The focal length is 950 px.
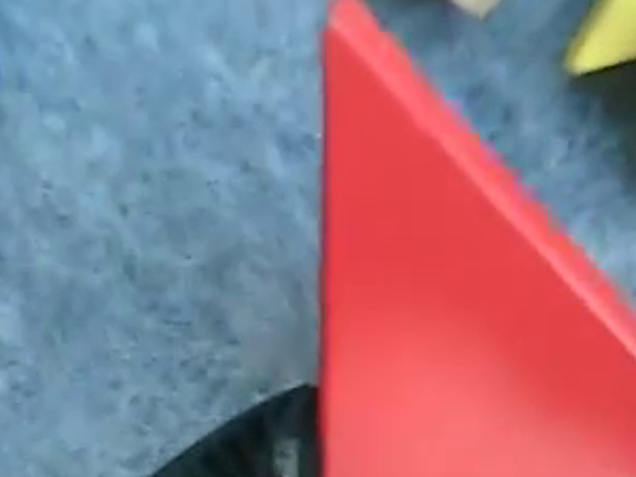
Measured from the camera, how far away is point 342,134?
0.283ft

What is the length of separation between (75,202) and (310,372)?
42 millimetres

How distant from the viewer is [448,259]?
0.093 m

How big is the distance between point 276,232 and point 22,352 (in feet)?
0.140

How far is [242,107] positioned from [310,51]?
12mm

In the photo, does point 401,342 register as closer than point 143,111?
Yes

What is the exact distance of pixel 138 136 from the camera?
13.2 centimetres

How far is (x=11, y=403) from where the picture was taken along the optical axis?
14.9cm

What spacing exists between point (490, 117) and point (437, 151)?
43 mm

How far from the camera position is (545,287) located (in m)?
0.094

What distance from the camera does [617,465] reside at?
10.5cm

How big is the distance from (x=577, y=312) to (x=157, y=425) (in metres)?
0.076

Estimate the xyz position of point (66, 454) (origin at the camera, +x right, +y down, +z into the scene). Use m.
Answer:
(-0.038, 0.033, 0.151)

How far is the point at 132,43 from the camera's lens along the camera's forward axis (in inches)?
5.03

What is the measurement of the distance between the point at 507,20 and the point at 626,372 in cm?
4.9

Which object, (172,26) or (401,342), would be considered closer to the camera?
(401,342)

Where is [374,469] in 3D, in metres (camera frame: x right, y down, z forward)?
(0.006, 0.026, 0.109)

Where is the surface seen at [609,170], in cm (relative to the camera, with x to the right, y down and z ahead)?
(4.0, -0.9, 12.8)

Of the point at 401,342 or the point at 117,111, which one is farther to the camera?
the point at 117,111

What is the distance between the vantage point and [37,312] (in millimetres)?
143

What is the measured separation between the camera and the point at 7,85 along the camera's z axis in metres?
0.132
